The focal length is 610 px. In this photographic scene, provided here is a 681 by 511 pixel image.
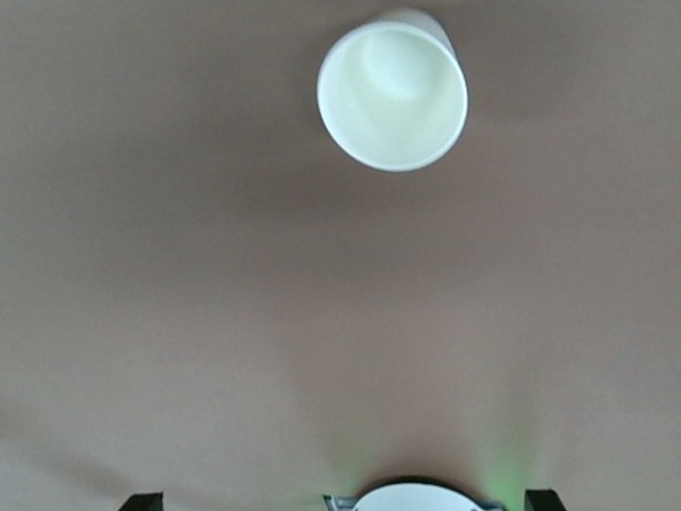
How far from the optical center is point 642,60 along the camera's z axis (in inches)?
14.06

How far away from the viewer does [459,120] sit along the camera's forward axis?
1.048 feet

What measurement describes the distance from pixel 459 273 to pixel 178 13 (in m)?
0.26

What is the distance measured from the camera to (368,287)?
48.7 cm

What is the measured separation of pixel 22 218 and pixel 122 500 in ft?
1.26

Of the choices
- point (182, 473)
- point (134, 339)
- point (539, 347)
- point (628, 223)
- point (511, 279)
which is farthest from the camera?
point (182, 473)

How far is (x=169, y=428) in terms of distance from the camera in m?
0.63

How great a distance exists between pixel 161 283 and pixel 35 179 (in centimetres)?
12.2

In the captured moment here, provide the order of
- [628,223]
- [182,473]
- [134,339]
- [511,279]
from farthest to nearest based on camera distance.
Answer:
[182,473]
[134,339]
[511,279]
[628,223]

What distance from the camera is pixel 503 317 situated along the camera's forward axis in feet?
1.57

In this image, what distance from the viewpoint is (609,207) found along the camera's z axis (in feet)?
1.35

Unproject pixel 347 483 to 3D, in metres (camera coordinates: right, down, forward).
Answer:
(0.008, 0.241, 0.636)

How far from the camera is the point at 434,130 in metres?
0.34

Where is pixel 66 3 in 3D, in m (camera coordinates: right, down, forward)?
(-0.172, -0.159, 0.403)

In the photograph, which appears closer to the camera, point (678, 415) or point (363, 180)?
point (363, 180)

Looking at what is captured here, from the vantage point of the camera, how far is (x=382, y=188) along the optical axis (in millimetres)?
436

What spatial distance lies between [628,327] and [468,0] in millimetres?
277

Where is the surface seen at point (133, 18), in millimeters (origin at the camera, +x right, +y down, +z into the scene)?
(-130, -150, 400)

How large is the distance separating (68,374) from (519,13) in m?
0.52

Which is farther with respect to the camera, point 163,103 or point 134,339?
point 134,339

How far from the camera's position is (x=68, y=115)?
448 millimetres

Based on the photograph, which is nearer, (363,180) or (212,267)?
(363,180)

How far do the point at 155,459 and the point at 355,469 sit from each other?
0.22m
